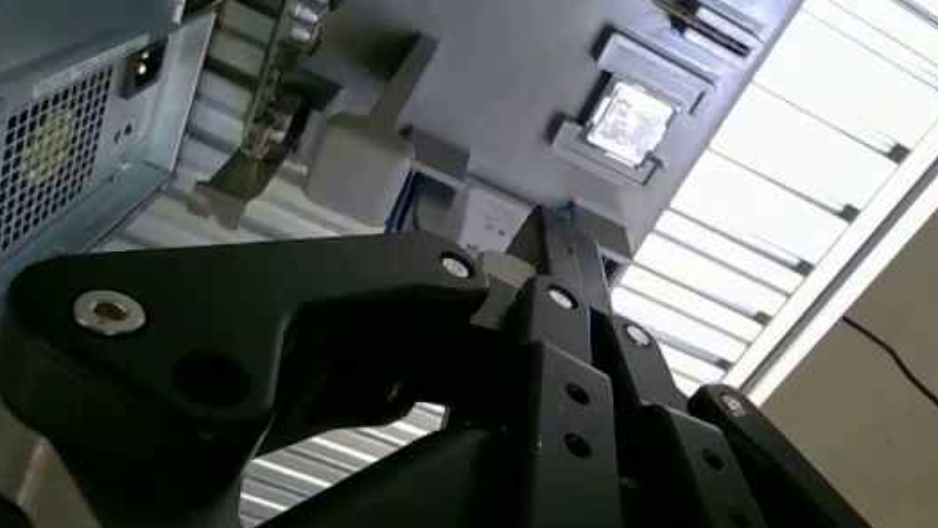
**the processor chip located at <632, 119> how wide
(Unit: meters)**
0.035

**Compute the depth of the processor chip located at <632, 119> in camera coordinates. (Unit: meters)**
0.342

